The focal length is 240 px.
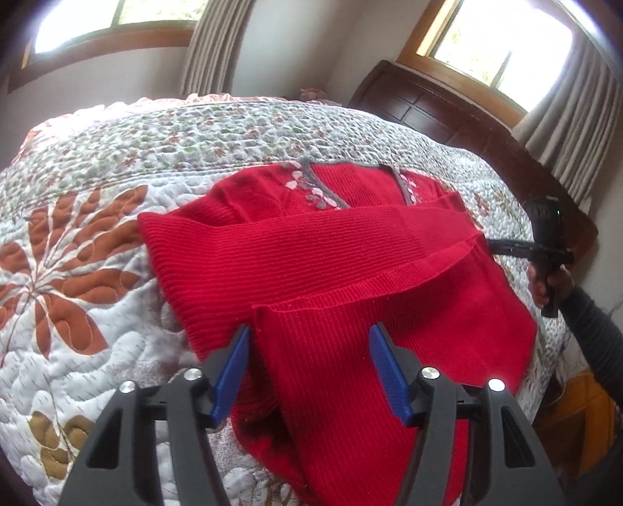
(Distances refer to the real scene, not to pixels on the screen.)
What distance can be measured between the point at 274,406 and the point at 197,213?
14.8 centimetres

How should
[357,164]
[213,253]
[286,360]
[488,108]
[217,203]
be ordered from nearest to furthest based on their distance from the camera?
[286,360] → [213,253] → [217,203] → [357,164] → [488,108]

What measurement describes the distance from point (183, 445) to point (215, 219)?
16.2 centimetres

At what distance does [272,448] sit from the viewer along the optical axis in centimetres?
9.6

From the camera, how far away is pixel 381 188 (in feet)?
0.959

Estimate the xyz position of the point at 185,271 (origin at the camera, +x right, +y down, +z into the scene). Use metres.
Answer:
(-0.071, 0.003, 0.123)

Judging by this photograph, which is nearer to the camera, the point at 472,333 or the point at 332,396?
the point at 332,396

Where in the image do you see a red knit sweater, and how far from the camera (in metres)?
(319, 249), 0.178 metres

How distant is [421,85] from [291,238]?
1629mm

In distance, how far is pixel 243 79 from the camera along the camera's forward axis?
126.8 centimetres

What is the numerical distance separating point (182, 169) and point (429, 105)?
1.516 meters

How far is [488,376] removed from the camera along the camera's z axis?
0.549 ft

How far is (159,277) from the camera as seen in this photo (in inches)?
4.61

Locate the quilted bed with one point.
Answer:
(78, 241)

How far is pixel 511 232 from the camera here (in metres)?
0.508

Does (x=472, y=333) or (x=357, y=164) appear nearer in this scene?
(x=472, y=333)

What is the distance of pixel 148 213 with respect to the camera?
13.2 centimetres

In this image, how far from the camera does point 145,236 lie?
0.125 meters

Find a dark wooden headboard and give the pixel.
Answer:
[428, 105]

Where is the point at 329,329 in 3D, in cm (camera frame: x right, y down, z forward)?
(1.1, 3.6, 13.1)
